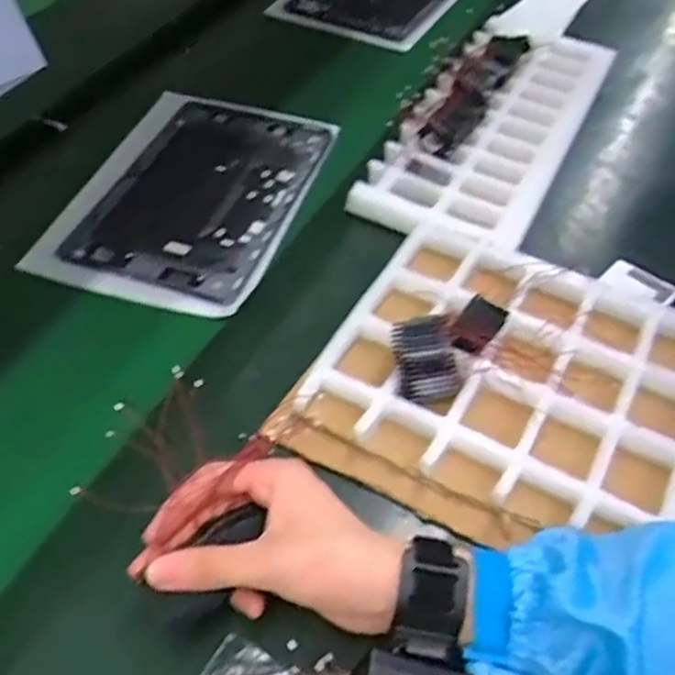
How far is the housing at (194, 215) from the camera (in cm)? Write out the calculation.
Edges: (58, 255), (331, 134)
Real size ≈ 28.0 cm
Size in the image = √((331 - 58)² + (255 - 134)²) = 299 px
Focal length ≈ 720 px
Distance = focal length · real size / size in the image = 720 · 28.0 / 299 = 67.4 cm
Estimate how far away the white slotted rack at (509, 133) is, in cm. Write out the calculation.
Edges: (345, 208), (615, 52)
Real size ≈ 31.0 cm
Size in the image = √((615 - 345)² + (208 - 52)²) = 312 px
Distance = focal length · real size / size in the image = 720 · 31.0 / 312 = 71.5 cm
